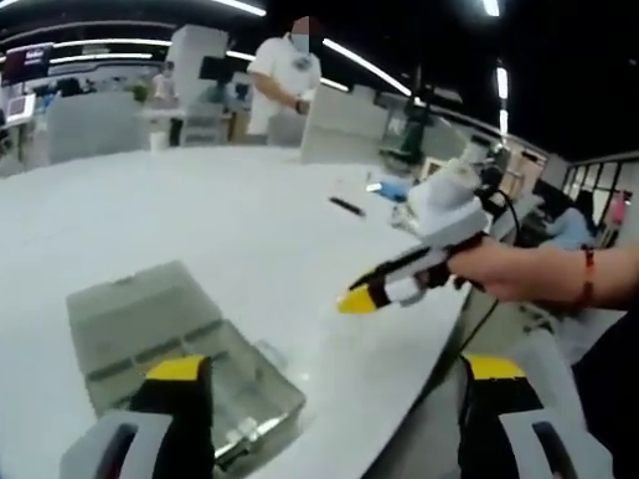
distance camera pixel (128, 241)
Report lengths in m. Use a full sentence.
Along the camera's viewing axis, pixel (128, 241) is 0.369 meters out.

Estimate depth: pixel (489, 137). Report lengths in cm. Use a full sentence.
In this image, the depth of pixel (489, 137) is roughly 401.0 centimeters.

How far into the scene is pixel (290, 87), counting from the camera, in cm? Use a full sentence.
Along the camera's viewing axis, pixel (290, 87) is 142.7 centimeters out.

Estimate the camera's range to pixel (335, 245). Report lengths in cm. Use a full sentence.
Pixel (335, 245) sits 53.6 centimeters from the camera.

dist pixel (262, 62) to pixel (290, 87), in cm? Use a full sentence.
Pixel (262, 62) and pixel (290, 87) are 24.7 centimeters apart.

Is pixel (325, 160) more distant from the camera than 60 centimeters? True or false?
True

